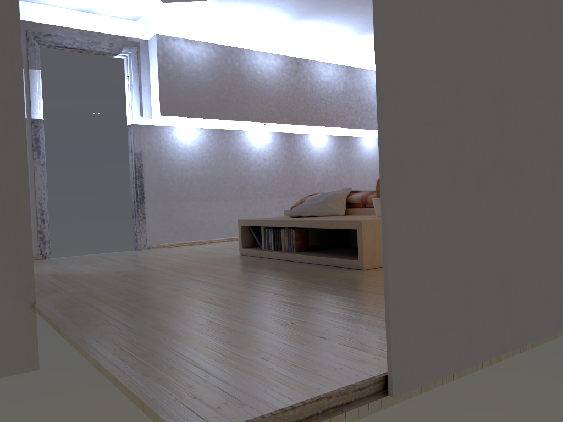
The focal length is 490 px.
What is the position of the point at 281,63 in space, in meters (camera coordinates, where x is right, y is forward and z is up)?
(0.00, 5.86, 1.77)

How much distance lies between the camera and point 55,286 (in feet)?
9.61

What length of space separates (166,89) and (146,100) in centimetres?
27

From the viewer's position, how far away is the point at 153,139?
5.17m

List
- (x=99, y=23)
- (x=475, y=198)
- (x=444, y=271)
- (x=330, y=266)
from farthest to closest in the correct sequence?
(x=99, y=23) > (x=330, y=266) > (x=475, y=198) > (x=444, y=271)

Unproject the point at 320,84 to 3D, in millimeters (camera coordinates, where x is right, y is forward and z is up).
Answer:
(494, 6214, 1608)

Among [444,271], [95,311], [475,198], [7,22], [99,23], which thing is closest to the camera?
[444,271]

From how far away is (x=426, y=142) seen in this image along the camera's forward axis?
1.15 metres

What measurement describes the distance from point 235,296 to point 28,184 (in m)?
1.15

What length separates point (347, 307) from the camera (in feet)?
6.52

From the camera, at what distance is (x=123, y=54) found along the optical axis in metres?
4.98

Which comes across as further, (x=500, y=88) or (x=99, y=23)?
(x=99, y=23)

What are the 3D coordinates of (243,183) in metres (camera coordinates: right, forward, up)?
(-0.45, 5.80, 0.32)

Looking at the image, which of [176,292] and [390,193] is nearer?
[390,193]

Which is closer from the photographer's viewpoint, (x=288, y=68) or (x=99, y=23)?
(x=99, y=23)

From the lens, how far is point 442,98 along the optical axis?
46.8 inches

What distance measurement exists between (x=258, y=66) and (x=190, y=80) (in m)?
0.90

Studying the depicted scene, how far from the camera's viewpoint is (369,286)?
8.01 feet

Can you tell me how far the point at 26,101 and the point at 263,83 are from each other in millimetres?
2512

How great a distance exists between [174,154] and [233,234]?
3.80 ft

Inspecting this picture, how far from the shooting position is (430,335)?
115 centimetres

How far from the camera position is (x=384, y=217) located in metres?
1.07

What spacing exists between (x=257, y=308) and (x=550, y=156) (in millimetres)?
1229
